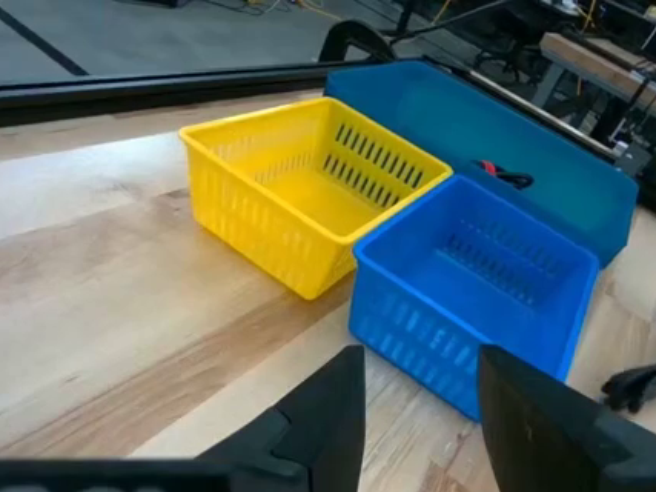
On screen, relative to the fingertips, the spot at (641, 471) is lower.
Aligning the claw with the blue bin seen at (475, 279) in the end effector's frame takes 5.6 centimetres to the right and 6.4 centimetres down.
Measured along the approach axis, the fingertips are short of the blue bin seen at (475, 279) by 24.0 centimetres.
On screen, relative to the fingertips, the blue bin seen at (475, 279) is higher.
